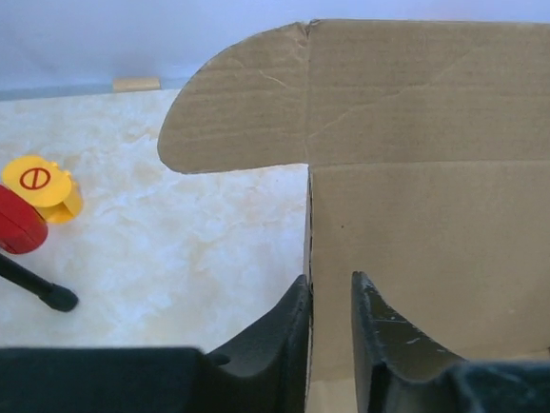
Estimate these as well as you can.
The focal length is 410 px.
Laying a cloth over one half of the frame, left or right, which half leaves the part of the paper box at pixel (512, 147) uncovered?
left
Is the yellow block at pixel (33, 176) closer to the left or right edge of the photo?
left
